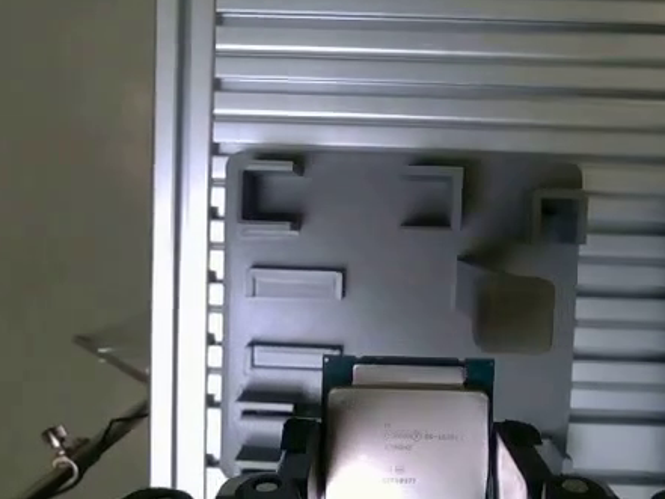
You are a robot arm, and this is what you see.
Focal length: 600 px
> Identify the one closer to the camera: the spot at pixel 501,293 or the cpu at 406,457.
Should be the cpu at 406,457.
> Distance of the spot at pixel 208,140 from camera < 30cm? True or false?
false
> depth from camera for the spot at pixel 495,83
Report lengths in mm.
Maybe 360mm.
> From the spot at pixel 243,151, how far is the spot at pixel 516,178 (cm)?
16.8cm or so.
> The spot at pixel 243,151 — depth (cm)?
It's roughly 37.4cm from the lens.
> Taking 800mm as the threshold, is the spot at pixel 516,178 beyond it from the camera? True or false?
false
